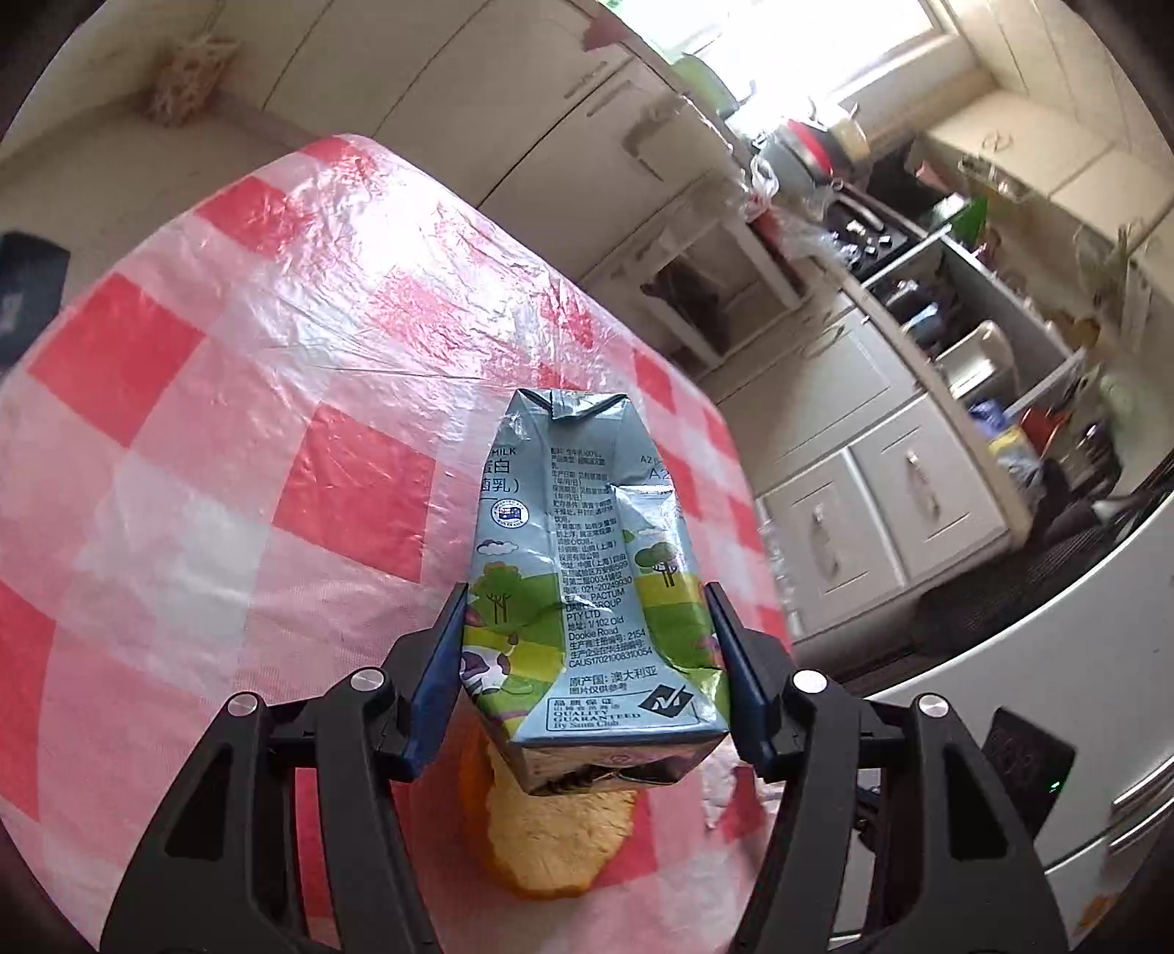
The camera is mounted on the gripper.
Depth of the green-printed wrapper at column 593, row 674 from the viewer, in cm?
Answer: 8.7 centimetres
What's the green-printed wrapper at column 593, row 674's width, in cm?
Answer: 5.6 centimetres
